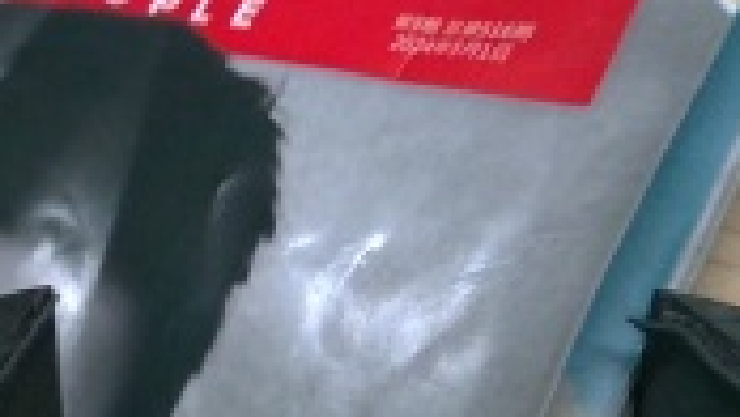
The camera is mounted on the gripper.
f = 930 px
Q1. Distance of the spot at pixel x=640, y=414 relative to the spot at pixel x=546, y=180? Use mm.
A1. 38 mm

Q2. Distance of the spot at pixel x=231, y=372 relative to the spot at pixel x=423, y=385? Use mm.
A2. 21 mm

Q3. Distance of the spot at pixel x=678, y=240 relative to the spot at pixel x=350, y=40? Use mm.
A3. 58 mm

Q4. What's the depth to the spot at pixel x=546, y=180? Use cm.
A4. 12.2 cm

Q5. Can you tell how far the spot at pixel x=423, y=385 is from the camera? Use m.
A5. 0.094 m

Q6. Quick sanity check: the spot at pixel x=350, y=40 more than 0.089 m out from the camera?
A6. Yes

